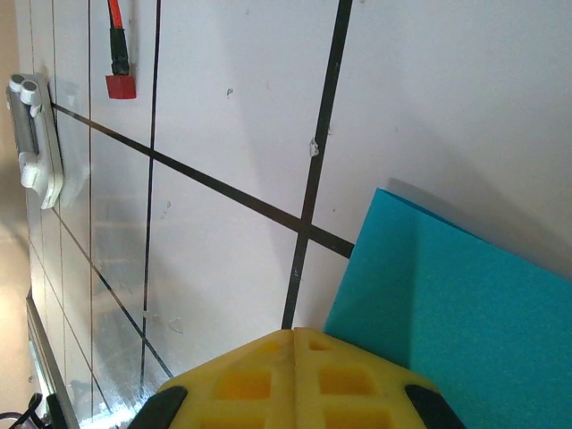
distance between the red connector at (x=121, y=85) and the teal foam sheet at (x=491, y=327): 6.7 in
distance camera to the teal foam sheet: 2.3 in
